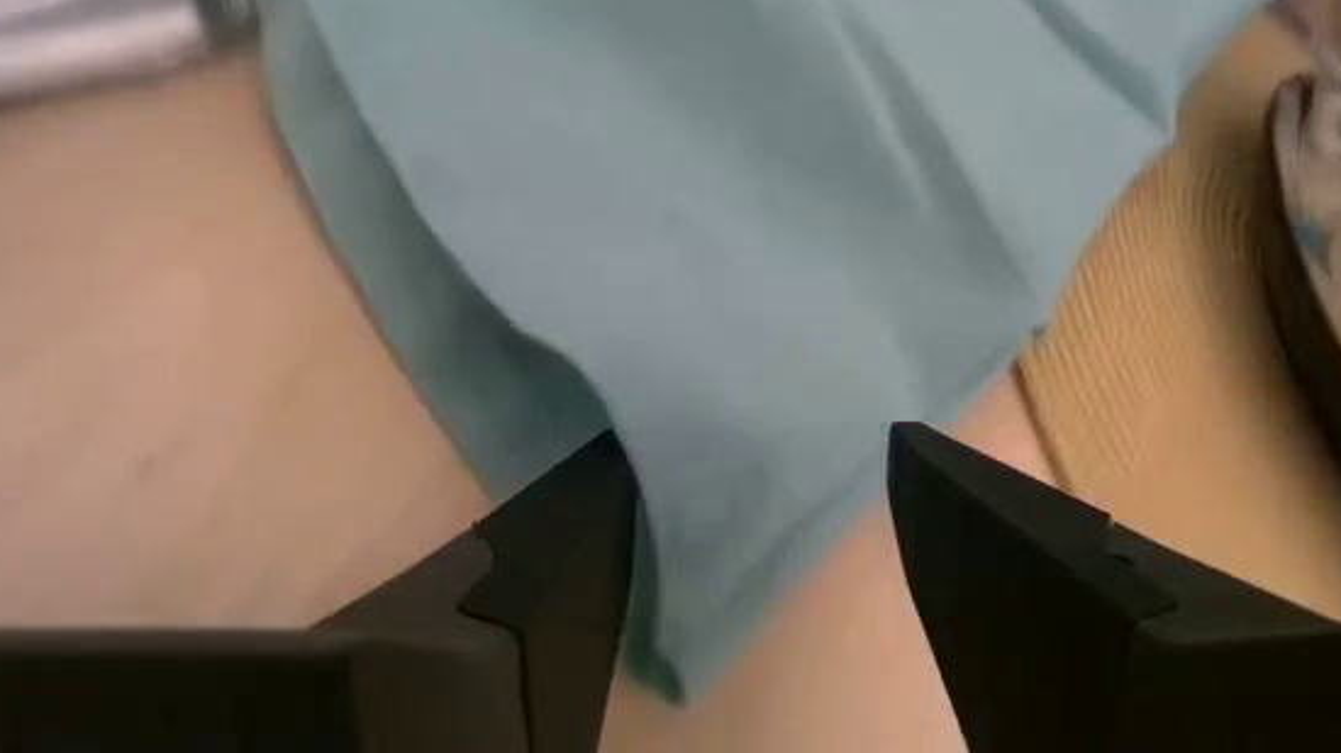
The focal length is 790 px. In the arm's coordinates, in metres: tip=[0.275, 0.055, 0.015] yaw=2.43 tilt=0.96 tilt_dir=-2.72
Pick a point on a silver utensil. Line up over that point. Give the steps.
Silver utensil: at (64, 23)
Spot straight below the gripper: (712, 485)
Error right in the image ~ -0.096 m
Error up in the image ~ 0.048 m
Image right, in the arm's axes = (cos(yaw), sin(yaw)) = (cos(2.43), sin(2.43)) = (-0.757, 0.653)
Image up, in the arm's axes = (-sin(yaw), cos(yaw)) = (-0.653, -0.757)
Move = error right * image right + error up * image up = -0.096 * (-0.757, 0.653) + 0.048 * (-0.653, -0.757) = (0.041, -0.099) m
Goal = tip + move = (0.275, 0.055) + (0.041, -0.099) = (0.316, -0.044) m
Distance to move = sqrt(0.041**2 + (-0.099)**2) = 0.107 m
Lined up before moving (within 0.02 m)? 0.107 >= 0.02, so no
